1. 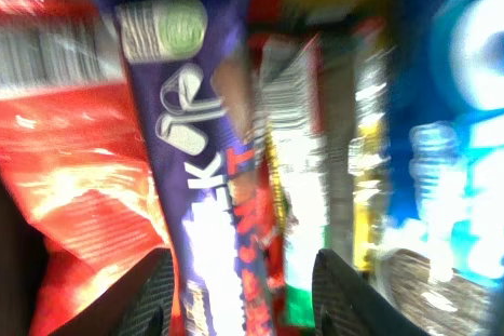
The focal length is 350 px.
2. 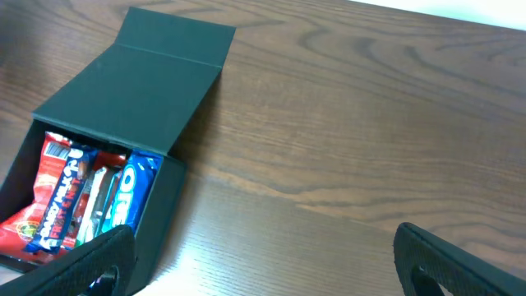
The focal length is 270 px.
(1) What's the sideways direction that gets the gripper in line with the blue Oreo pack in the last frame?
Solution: left
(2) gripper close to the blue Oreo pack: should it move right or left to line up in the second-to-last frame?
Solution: right
